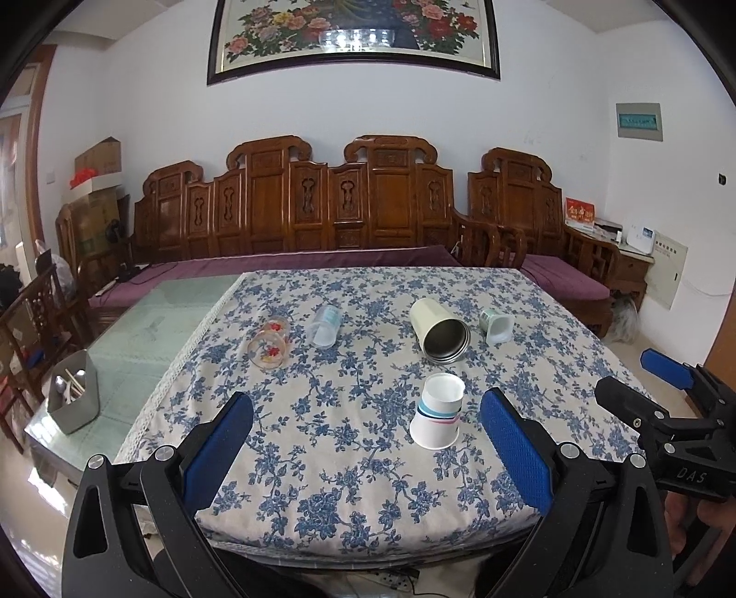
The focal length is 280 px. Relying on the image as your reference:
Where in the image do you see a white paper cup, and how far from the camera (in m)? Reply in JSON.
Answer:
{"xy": [437, 411], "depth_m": 0.314}

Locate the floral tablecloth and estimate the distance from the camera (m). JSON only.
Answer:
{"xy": [350, 460], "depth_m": 0.327}

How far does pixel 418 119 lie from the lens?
1.346m

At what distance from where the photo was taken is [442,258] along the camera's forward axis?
137.4 cm

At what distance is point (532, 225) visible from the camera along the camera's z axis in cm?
150.8

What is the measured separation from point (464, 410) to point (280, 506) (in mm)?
294

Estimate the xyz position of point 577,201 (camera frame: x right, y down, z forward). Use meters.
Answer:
(1.446, -0.766, 1.441)

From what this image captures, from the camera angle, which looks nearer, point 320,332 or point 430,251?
point 320,332

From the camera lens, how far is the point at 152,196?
54.68 inches

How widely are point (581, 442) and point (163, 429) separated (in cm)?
65.2

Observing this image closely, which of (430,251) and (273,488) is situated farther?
(430,251)

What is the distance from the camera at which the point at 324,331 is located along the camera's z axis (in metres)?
0.527

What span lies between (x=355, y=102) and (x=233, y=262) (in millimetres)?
1145

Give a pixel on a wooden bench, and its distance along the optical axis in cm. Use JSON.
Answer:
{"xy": [359, 207], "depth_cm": 149.2}

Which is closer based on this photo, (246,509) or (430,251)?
(246,509)

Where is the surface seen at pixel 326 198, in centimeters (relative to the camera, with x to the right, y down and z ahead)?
(-22.8, -63.0, 147.5)

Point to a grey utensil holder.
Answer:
[74,391]

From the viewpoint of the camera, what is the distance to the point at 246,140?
1358 millimetres

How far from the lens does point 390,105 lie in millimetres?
1304

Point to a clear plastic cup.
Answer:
(325, 325)

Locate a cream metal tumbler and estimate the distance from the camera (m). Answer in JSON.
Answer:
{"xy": [439, 330], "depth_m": 0.508}

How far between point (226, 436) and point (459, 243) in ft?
4.802

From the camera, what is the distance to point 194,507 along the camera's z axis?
5.7cm
